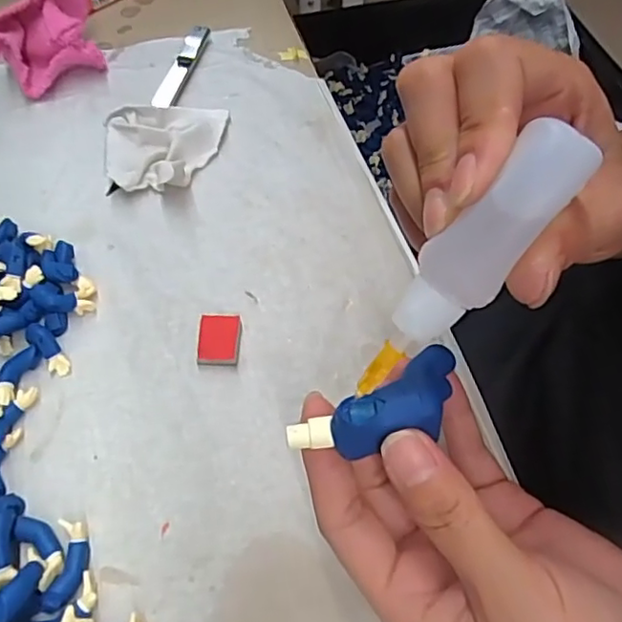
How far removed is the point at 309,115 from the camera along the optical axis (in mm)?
341

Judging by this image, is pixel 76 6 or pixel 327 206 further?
pixel 76 6

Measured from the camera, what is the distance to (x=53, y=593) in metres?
0.213

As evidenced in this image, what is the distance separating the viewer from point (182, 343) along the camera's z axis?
269 millimetres

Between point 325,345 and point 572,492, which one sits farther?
point 572,492

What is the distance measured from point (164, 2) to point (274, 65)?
0.113 metres

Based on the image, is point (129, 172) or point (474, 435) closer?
point (474, 435)

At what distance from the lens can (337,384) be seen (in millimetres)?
258

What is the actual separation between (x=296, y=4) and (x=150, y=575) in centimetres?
135.5

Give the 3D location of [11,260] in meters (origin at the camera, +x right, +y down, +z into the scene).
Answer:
(-0.138, -0.024, 0.270)

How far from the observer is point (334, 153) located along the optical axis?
12.88 inches

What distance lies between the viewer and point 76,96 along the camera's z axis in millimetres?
353

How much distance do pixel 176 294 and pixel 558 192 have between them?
0.188m

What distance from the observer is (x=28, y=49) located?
1.147 feet

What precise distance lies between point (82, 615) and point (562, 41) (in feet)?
2.262

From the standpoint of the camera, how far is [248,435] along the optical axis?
250 mm

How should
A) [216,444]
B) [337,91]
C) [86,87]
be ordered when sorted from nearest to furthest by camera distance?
[216,444]
[86,87]
[337,91]

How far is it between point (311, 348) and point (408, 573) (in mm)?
106

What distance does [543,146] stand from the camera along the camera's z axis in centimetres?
14.0

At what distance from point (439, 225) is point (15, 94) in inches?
12.18

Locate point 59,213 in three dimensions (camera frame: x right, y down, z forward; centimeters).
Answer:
(-13.2, -5.2, 30.6)

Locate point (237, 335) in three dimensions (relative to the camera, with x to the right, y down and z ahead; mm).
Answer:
(-33, 10, 267)

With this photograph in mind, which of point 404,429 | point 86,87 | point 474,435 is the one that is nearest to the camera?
point 404,429
